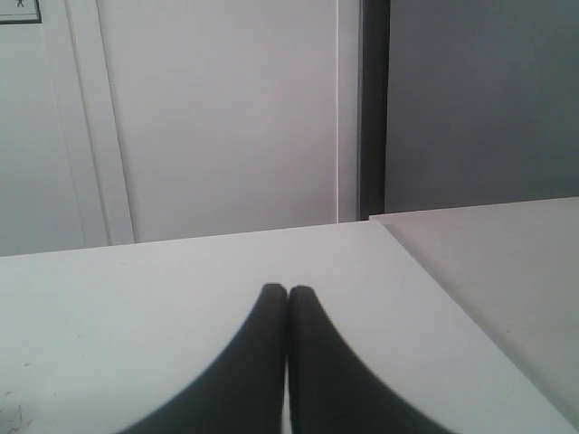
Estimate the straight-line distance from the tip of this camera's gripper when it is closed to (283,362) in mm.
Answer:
20

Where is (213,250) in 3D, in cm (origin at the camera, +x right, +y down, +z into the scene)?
(-12.2, 8.7, 73.1)

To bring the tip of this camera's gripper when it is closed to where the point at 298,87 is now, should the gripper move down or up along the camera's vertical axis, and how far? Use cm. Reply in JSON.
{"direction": "up", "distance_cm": 28.8}

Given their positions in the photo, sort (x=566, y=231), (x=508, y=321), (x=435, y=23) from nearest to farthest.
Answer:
1. (x=508, y=321)
2. (x=566, y=231)
3. (x=435, y=23)

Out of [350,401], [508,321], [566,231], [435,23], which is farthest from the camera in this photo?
[435,23]

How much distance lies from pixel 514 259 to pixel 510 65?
0.51 metres

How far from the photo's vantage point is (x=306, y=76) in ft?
3.39

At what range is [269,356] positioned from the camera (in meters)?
0.08

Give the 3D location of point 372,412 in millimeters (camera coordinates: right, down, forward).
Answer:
(11, 29, 60)

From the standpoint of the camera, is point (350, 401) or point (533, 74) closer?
point (350, 401)

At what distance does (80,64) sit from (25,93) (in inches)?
5.04

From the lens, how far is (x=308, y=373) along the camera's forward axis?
7.5 cm

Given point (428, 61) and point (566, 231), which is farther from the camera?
point (428, 61)

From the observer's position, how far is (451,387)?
1.370ft

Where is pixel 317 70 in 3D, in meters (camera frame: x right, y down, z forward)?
(0.068, -0.294, 1.033)

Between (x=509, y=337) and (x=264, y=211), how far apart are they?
27.55 inches

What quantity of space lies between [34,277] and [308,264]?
404 mm

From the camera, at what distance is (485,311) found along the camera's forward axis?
1.836 feet

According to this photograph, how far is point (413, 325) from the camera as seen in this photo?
1.683 ft

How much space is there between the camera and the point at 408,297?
0.57 m

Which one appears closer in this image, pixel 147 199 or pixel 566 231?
pixel 566 231

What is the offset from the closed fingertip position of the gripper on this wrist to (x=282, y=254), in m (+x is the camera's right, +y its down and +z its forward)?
(-0.009, 0.059, 0.581)

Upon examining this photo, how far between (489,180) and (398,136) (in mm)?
245

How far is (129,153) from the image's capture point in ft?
3.33

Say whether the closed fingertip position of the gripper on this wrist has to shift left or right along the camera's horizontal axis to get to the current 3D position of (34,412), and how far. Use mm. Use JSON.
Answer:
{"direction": "left", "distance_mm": 228}

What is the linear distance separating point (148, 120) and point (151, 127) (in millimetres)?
17

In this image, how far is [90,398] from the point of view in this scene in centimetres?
41.9
